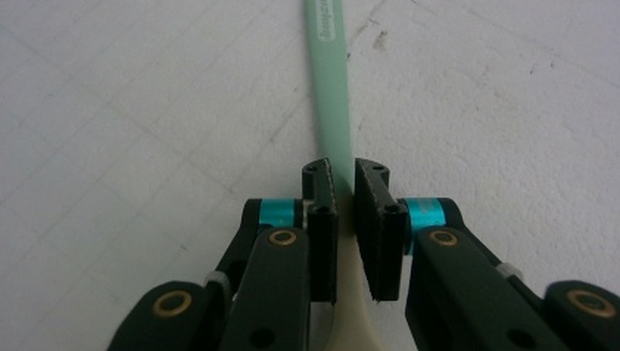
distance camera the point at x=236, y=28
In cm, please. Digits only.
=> 13.4
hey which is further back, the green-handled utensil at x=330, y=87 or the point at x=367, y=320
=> green-handled utensil at x=330, y=87
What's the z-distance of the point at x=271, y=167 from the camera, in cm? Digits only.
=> 11.5
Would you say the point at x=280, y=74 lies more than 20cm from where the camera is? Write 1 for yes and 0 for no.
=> 0
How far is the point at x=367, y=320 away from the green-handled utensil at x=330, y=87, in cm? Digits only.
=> 8.5
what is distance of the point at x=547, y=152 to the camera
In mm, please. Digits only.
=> 123
